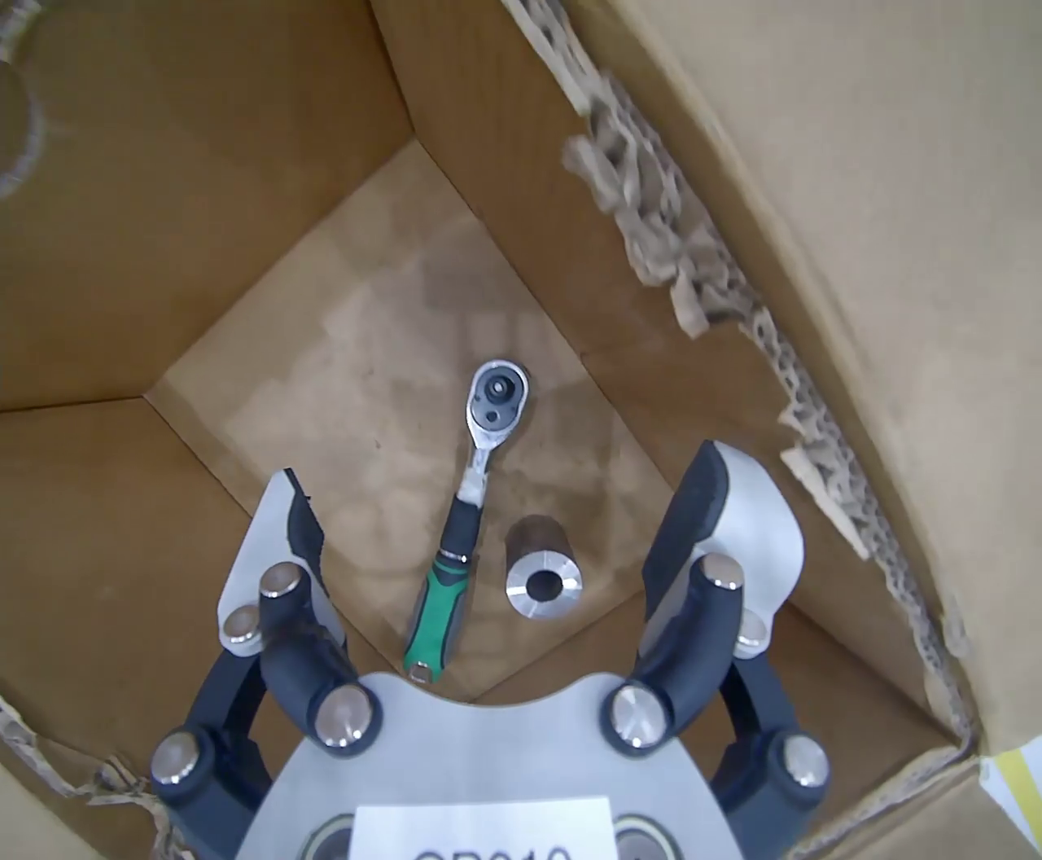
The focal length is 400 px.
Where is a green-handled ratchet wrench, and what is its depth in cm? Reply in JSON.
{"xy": [497, 398], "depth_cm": 20.6}
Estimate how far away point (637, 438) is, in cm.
22.8
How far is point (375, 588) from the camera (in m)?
0.24
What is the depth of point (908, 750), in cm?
10.9
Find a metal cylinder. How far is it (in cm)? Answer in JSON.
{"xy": [544, 581], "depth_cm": 21.5}
